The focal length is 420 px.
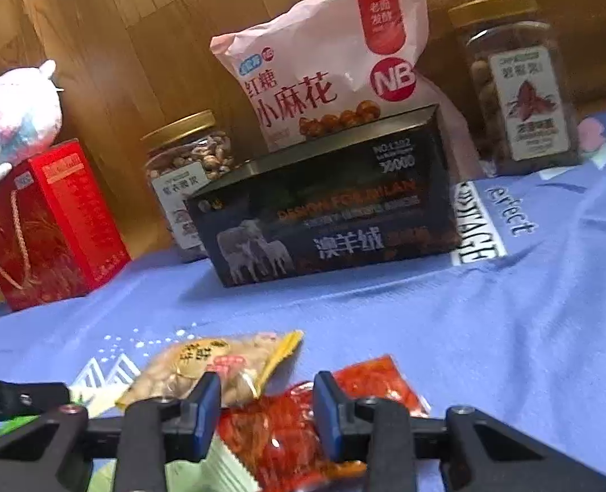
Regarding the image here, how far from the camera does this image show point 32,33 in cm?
47.4

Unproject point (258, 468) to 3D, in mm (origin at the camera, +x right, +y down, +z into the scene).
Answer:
(-15, 83, 141)

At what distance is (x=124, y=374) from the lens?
260 millimetres

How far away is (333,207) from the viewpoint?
28.6cm

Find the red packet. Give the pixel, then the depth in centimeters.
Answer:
[286, 437], 15.0 centimeters

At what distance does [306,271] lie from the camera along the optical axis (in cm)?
31.6

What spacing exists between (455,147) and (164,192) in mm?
303

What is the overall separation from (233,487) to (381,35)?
1.253ft

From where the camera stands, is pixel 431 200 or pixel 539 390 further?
pixel 431 200

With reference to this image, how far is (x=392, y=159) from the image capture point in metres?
0.26

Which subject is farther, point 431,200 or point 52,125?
point 52,125

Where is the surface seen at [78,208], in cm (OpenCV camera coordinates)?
(-28.7, -5.4, 49.1)

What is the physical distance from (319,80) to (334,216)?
16.8 cm

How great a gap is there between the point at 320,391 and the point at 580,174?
0.961ft

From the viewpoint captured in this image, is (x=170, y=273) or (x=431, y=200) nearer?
(x=431, y=200)

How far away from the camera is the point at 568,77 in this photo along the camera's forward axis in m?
0.38

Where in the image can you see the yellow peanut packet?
(212, 366)

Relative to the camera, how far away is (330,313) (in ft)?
0.80

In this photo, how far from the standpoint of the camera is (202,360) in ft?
0.67
